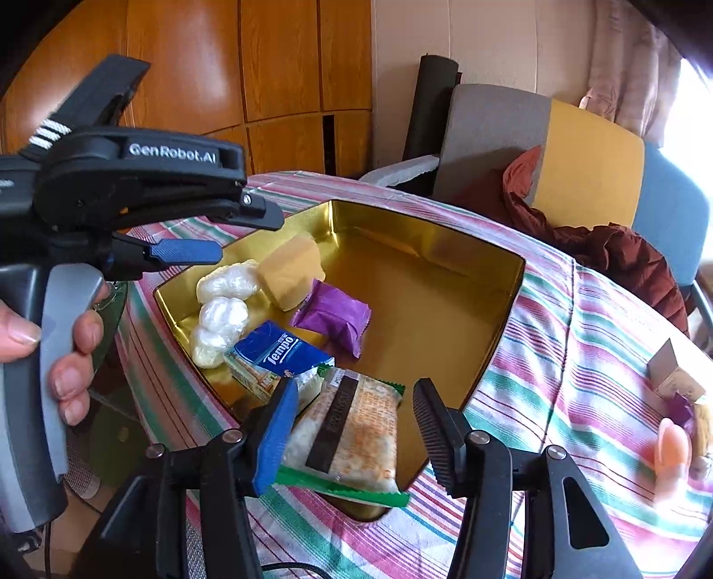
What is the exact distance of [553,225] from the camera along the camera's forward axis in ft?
2.346

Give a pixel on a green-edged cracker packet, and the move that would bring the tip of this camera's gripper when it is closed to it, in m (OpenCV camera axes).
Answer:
(352,436), offset (-0.002, 0.020, -0.014)

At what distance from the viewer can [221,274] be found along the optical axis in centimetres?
25.7

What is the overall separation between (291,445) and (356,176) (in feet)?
4.604

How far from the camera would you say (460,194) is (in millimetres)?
759

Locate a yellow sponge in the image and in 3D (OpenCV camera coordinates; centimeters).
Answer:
(290, 271), at (-5.8, -3.6, 24.3)

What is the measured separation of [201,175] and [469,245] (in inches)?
10.76

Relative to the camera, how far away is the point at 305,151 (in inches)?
38.87

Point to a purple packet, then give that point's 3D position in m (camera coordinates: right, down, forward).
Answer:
(334, 314), at (-0.015, 0.002, 0.214)

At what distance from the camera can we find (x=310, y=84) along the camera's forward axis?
814 mm

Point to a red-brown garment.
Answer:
[602, 249]

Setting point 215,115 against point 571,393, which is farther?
point 215,115

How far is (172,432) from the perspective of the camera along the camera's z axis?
0.169 meters

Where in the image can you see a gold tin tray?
(501,319)

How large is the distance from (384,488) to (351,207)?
1.135 ft

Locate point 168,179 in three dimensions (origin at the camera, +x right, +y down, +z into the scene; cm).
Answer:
(-6.5, -4.6, 7.2)

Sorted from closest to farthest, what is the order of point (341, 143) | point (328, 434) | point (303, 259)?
1. point (328, 434)
2. point (303, 259)
3. point (341, 143)

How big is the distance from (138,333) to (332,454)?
280 millimetres

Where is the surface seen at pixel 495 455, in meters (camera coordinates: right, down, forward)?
(0.040, 0.041, 0.063)

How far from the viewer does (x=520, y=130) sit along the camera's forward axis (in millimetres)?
649

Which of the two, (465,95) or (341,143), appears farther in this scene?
(341,143)

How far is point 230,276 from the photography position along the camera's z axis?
0.257 m

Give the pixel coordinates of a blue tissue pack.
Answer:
(279, 352)
